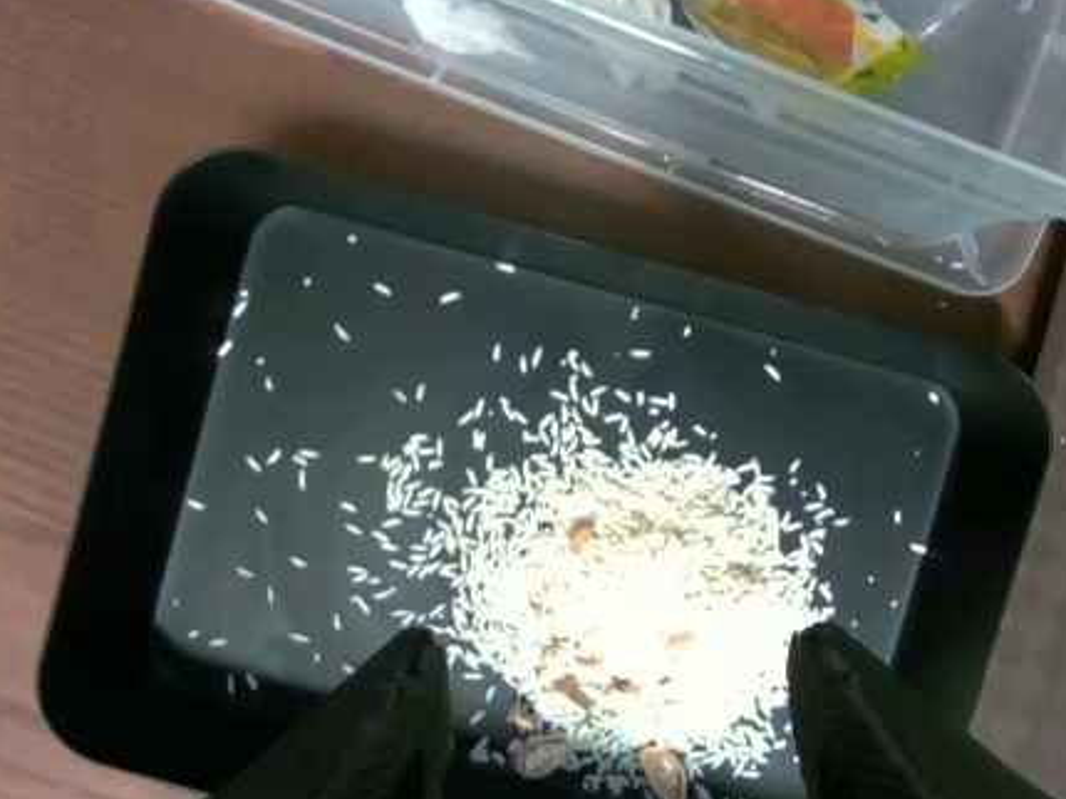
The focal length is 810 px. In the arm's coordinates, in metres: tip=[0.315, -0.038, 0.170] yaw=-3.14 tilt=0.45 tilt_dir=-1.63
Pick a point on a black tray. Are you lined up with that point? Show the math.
Black tray: pixel (140, 708)
Going straight down, the gripper lands at: (591, 480)
Gap right in the image ≈ -0.147 m
Gap up in the image ≈ -0.076 m
Image right, in the arm's axes = (cos(yaw), sin(yaw)) = (cos(-3.14), sin(-3.14)) = (-1.000, -0.002)
Image up, in the arm's axes = (-sin(yaw), cos(yaw)) = (0.002, -1.000)
Move = gap right * image right + gap up * image up = -0.147 * (-1.000, -0.002) + (-0.076) * (0.002, -1.000) = (0.147, 0.076) m
Goal = tip + move = (0.315, -0.038) + (0.147, 0.076) = (0.462, 0.038) m
Length of the move = sqrt(0.147^2 + 0.076^2) = 0.165 m
Lined up (within 0.02 m)? 0.165 >= 0.02, so no
